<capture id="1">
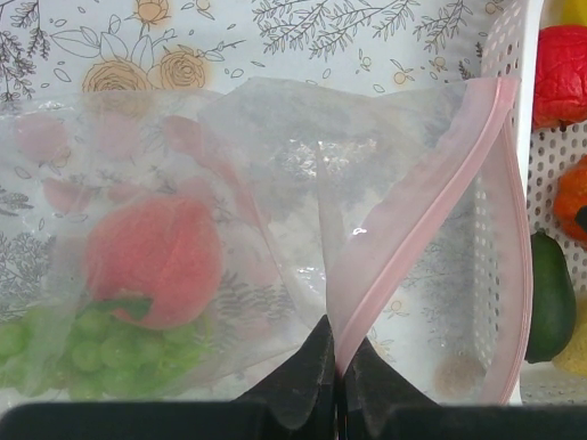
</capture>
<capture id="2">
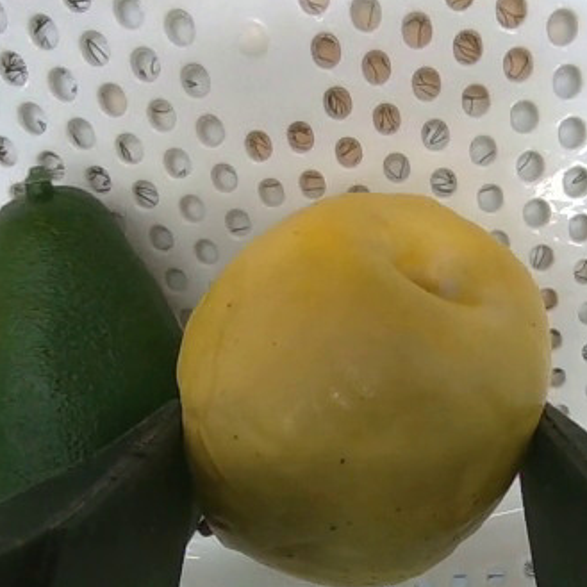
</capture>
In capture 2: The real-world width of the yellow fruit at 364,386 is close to 6.4 cm.
